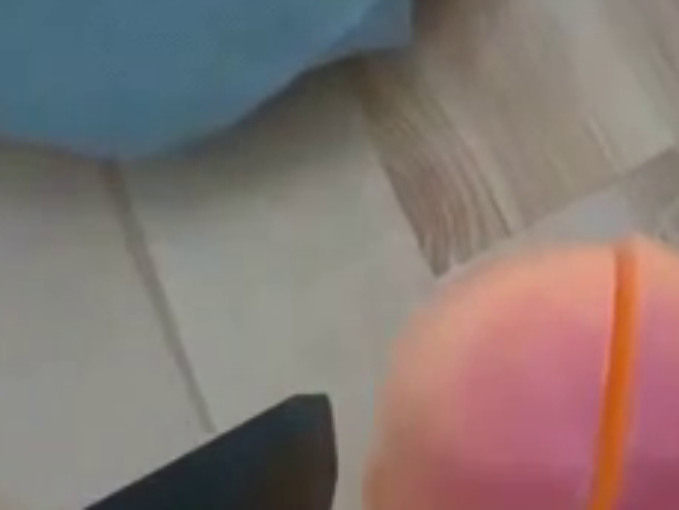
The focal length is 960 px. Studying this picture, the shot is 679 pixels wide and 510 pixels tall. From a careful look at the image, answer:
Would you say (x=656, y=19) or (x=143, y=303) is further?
(x=143, y=303)

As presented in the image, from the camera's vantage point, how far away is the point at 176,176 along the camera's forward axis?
179 millimetres

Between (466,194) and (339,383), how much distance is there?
3.6 centimetres

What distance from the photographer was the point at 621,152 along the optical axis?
0.146 m

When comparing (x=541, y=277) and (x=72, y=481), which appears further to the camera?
(x=72, y=481)

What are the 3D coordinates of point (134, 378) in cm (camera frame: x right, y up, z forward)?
(-3.3, -2.1, 17.3)

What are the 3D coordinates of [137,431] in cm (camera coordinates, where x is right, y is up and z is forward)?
(-3.2, -2.9, 17.0)

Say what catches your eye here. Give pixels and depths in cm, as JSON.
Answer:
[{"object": "peach-coloured toy fruit", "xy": [576, 461], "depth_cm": 9.7}]

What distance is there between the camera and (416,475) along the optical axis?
10.6cm

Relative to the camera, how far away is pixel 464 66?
0.161 meters

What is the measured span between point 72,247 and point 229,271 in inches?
1.25

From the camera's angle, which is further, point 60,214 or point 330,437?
point 60,214

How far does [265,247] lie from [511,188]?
0.142 ft

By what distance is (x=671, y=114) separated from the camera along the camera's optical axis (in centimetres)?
14.4

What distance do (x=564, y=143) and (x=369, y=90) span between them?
36 millimetres

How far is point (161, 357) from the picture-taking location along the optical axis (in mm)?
171

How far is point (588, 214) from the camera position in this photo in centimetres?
14.6

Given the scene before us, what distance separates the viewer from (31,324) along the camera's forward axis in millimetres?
184
